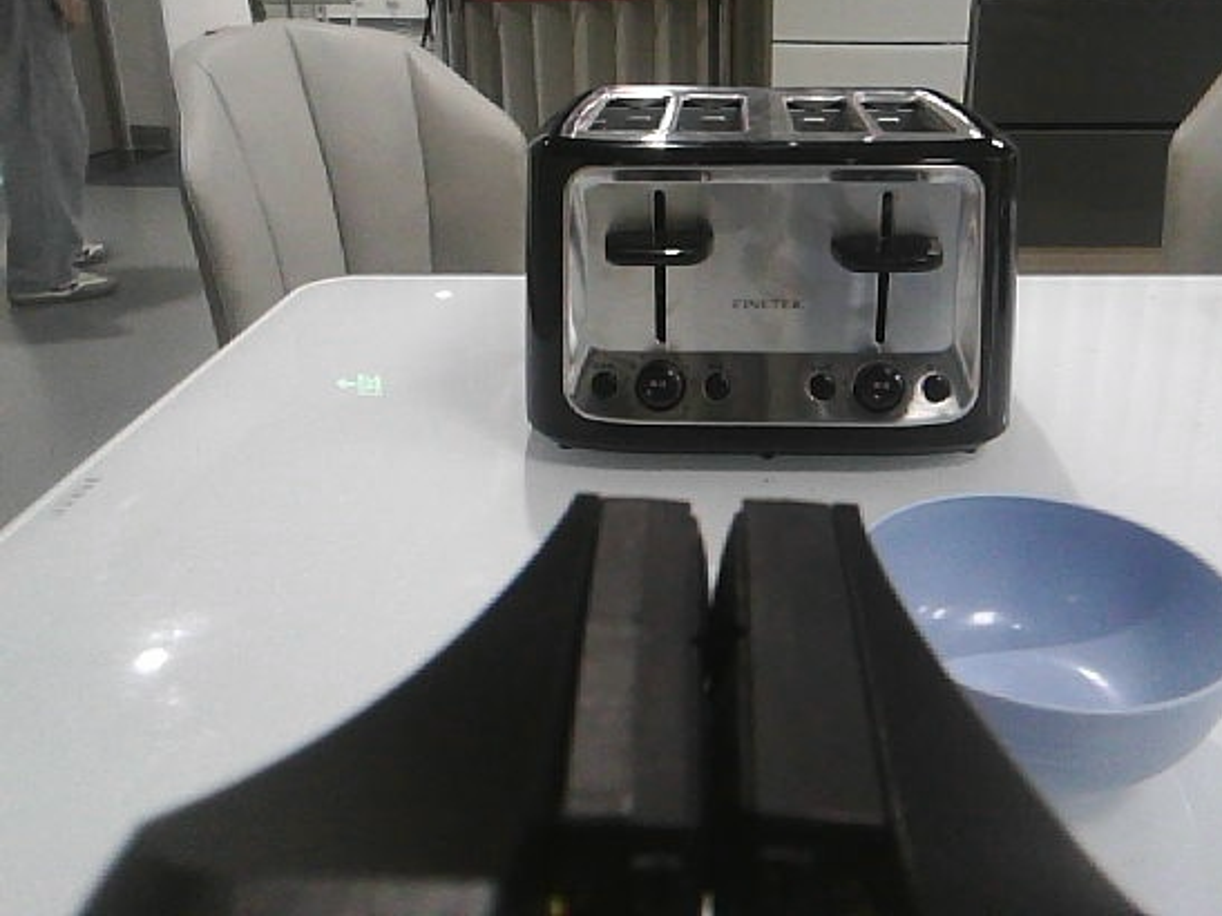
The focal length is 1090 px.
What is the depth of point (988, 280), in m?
0.562
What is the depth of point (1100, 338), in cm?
79.1
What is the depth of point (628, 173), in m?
0.547
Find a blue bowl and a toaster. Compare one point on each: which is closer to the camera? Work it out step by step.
Blue bowl: pixel (1060, 633), depth ~ 43.0 cm
Toaster: pixel (771, 269), depth ~ 56.3 cm
Depths: 43.0 < 56.3
Answer: blue bowl
